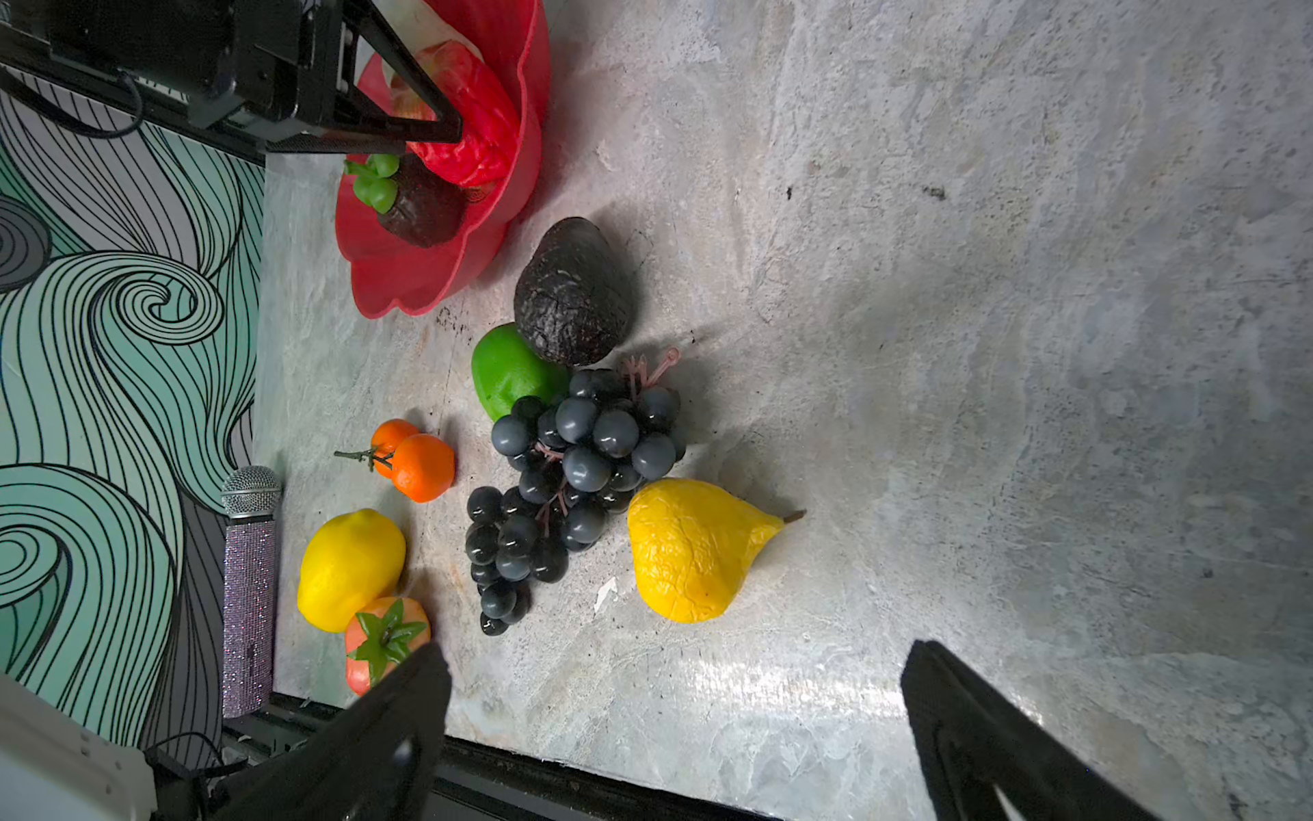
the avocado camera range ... 210 millimetres
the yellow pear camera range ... 166 millimetres
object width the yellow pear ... 50 millimetres
